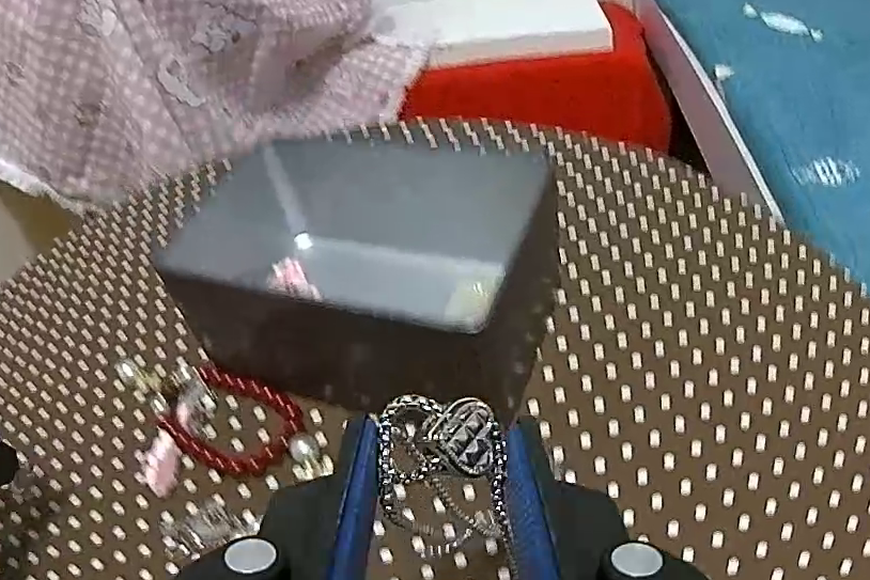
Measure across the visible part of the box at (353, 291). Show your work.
Actual size: about 11.5 cm
Endpoints: (346, 407), (363, 142)
Size in pixels = sqrt((363 - 346)^2 + (407 - 142)^2) = 266 px
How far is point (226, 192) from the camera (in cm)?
28.4
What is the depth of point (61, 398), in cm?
29.3
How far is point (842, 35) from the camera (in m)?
1.00
